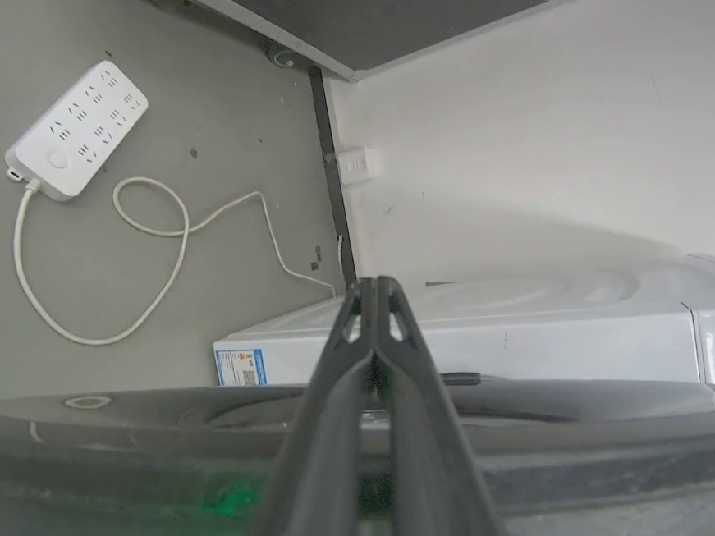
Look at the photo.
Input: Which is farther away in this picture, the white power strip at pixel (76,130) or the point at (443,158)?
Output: The point at (443,158)
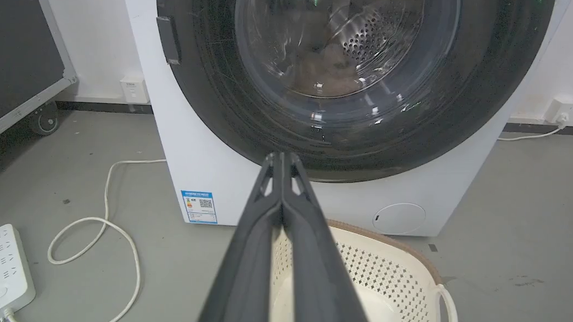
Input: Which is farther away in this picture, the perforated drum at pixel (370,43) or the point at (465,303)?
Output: The point at (465,303)
